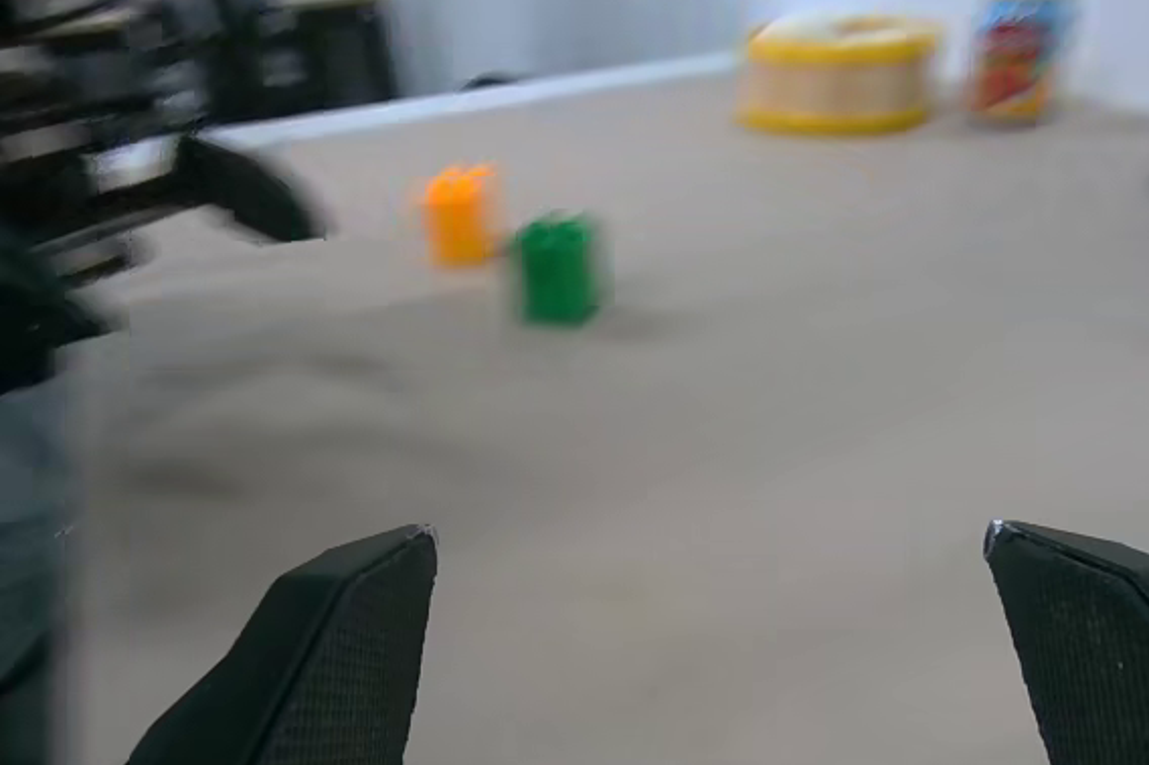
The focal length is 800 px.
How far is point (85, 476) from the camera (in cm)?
27.3
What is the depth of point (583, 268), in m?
0.339
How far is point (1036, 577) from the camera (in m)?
0.091
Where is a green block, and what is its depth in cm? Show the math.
Position in the image: (555, 249)
Edge pixels: (552, 215), (558, 322)
Apparent size = √((558 − 552)² + (322 − 215)²) = 107 px
Physical size ≈ 4.6 cm
Distance = focal length × physical size / apparent size = 800 × 4.6 / 107 = 34.4 cm
